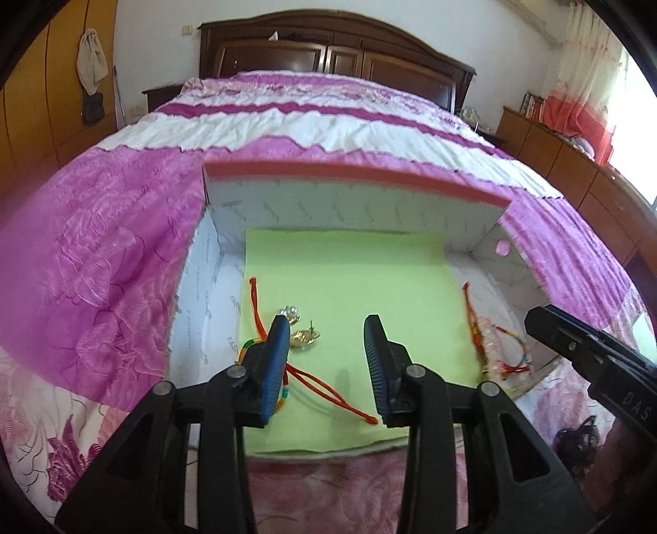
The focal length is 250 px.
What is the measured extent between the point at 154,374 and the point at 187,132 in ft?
1.618

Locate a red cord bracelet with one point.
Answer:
(316, 380)

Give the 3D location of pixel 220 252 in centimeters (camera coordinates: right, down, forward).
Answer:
(-8.9, -0.8, 20.4)

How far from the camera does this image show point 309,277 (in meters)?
0.200

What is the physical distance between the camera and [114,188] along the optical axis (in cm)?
25.1

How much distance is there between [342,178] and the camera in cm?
17.1

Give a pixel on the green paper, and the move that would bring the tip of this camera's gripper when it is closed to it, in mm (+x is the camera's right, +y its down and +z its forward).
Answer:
(349, 271), offset (22, -27, 79)

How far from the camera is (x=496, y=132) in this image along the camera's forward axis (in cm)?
162.9

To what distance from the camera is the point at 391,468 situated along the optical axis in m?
0.107

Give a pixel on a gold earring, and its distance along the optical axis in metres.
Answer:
(302, 335), 0.162 metres

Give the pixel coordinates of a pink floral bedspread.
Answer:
[99,247]

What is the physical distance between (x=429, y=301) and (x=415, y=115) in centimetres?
100.6

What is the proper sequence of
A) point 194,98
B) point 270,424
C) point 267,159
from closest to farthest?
point 270,424 → point 267,159 → point 194,98

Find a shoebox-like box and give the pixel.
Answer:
[353,210]

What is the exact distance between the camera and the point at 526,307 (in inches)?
7.13

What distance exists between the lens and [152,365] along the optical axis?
0.418 ft

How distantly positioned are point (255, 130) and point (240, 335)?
43.2cm

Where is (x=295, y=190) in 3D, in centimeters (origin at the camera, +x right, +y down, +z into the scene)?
(-2.1, -5.1, 17.5)

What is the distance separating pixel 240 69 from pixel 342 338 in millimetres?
1787

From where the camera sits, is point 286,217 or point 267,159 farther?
point 286,217

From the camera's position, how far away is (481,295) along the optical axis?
21.1 cm
